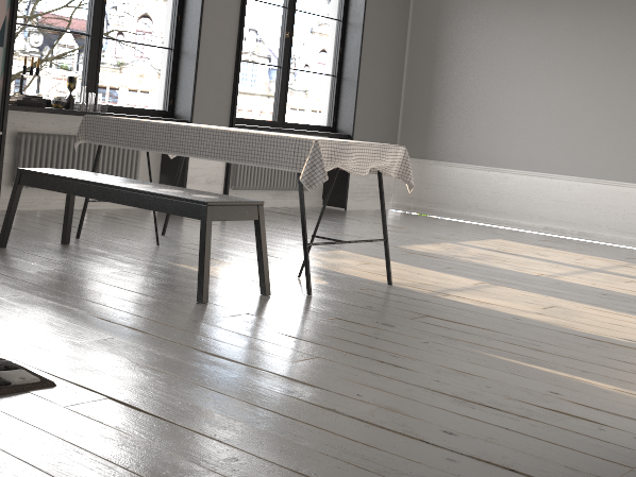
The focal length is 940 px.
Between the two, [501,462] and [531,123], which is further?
[531,123]

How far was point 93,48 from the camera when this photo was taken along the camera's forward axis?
7.38 metres

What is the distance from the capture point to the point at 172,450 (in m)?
2.45

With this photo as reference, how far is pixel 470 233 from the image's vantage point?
874 cm

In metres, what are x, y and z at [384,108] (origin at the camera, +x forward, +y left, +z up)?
(10.21, -0.73, 1.42)

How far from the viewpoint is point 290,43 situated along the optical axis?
9.16m

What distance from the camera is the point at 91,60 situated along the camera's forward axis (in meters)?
7.39

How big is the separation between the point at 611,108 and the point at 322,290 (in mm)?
5097

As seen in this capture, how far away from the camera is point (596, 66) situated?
29.6 ft

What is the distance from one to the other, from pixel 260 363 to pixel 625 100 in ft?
21.5

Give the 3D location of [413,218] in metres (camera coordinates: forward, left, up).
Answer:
(9.70, -0.98, 0.21)

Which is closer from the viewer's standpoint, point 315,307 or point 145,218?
point 315,307

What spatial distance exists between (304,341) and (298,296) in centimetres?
94

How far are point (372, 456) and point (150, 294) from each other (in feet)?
6.85

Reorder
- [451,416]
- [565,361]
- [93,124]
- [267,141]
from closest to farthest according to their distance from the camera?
[451,416] → [565,361] → [267,141] → [93,124]

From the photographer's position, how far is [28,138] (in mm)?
7043

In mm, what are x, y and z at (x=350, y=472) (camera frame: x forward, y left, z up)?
(2415, -81, -575)

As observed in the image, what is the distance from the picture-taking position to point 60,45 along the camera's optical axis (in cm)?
4268

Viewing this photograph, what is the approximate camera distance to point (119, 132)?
5.60 meters

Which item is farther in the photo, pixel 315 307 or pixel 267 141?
pixel 267 141

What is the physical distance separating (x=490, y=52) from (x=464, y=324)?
591cm

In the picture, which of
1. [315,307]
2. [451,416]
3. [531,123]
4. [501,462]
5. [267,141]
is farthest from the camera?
[531,123]

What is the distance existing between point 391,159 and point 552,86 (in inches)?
185
